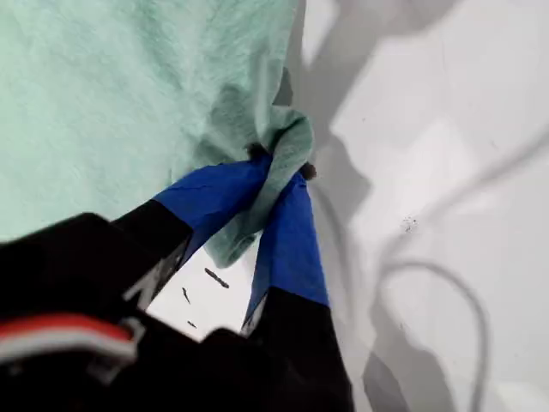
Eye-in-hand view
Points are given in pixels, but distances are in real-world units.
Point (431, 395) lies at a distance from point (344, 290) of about 7 centimeters.
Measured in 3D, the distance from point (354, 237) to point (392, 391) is 9 centimeters.
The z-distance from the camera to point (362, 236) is 21 centimeters.
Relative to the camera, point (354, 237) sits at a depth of 21 centimeters.
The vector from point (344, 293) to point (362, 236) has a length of 4 centimeters.
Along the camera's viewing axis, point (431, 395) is 22 centimeters out.
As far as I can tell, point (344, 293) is 22 centimeters from the camera.
